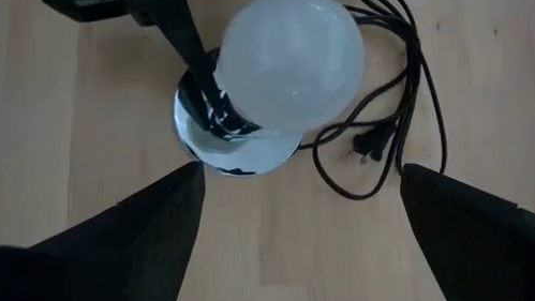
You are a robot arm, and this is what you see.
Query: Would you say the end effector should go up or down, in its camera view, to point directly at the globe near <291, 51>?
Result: up
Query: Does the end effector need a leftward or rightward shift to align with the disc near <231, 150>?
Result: left
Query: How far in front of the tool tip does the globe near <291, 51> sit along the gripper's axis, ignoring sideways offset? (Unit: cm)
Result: 3.4
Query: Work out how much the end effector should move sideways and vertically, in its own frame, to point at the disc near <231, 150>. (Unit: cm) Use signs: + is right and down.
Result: [-4.0, 6.1]
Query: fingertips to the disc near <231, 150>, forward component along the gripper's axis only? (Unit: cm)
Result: 13.7
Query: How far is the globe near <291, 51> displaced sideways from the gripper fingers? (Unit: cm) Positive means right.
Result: -0.3
